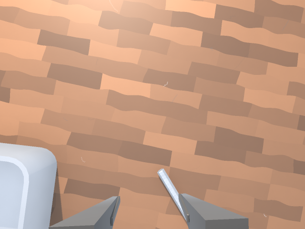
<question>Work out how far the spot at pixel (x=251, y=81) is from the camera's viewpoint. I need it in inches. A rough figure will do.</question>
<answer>8 in</answer>
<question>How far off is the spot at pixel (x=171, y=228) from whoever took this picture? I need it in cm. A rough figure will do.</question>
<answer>19 cm</answer>
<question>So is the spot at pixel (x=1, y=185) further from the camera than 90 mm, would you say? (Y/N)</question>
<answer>Y</answer>
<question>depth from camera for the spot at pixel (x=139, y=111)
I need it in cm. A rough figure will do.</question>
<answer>19 cm</answer>
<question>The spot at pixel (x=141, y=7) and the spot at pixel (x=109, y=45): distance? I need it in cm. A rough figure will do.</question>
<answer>5 cm</answer>
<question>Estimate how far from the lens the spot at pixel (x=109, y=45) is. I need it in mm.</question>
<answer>190 mm</answer>
